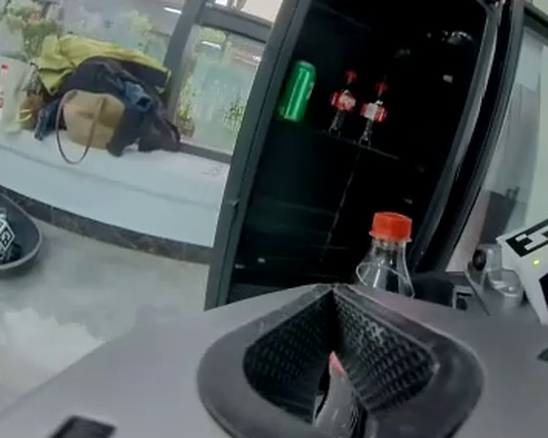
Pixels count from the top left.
Query: The fridge near column 345, row 93 — depth? Tell me briefly.
Result: 0.446 meters from the camera.
Query: What's the spatial distance between the spot at pixel column 412, row 208 and the fridge near column 345, row 93? Tell me briefly.
Result: Straight line: 0.295 meters.
Query: Give me the depth of the spot at pixel column 175, row 287. Tell me briefly.
Result: 0.887 meters or so.
Query: Estimate the distance between the camera and the spot at pixel column 468, row 176. Tell me briefly.
Result: Estimated at 0.320 meters.
Query: Range to the spot at pixel column 352, row 99? Tell me briefly.
Result: About 0.449 meters from the camera.
Query: depth check: the spot at pixel column 412, row 208 beyond the spot at pixel column 249, row 125? True or false?
Result: true
Query: So which is further, the spot at pixel column 198, row 289 or the spot at pixel column 446, row 219? Answer in a sentence.
Result: The spot at pixel column 198, row 289 is further.
Query: Compute the norm of the vector from the spot at pixel column 175, row 287 to the spot at pixel column 198, row 289. Answer in a sentence.
Result: It's about 0.086 meters.
